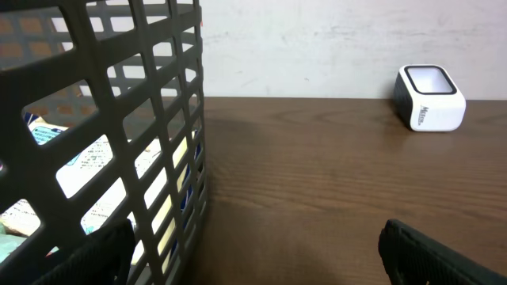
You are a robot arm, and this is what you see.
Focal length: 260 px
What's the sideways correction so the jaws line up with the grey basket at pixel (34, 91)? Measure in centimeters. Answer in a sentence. In the left-right direction, the grey basket at pixel (34, 91) is displaced from the claw by 6.0 cm left.
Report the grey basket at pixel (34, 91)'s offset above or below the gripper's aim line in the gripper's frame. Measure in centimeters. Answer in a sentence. Aligning the fingers with the grey basket at pixel (34, 91), as seen in the wrist camera, takes a vertical move of 5.4 cm up.
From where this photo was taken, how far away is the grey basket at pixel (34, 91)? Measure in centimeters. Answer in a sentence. In camera coordinates, the grey basket at pixel (34, 91) has a depth of 7.0 cm.
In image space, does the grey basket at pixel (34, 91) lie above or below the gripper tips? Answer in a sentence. In the camera image, the grey basket at pixel (34, 91) is above the gripper tips.
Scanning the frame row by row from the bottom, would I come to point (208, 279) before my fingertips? Yes.
